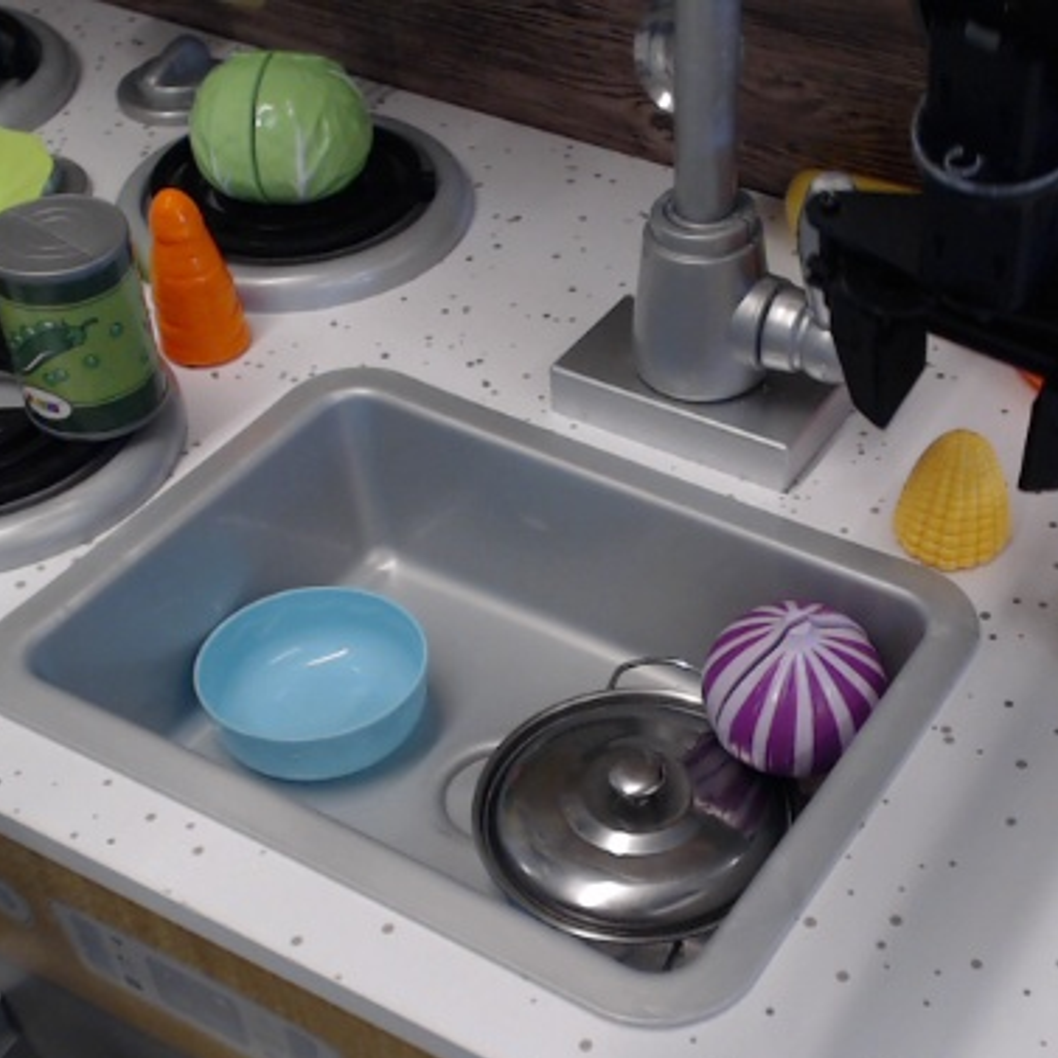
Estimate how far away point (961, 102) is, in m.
0.379
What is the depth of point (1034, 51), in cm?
35.6
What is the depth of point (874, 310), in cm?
45.1
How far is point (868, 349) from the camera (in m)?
0.462
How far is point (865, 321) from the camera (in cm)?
45.3
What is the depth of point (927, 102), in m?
0.399
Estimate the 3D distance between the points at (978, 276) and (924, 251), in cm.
1.5
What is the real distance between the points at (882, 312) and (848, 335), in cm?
1.2
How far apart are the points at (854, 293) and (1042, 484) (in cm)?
7.4
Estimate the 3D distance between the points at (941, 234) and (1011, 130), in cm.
4.3
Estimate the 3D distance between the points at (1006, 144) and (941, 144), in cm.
1.8
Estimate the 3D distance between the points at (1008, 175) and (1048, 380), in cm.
6.5
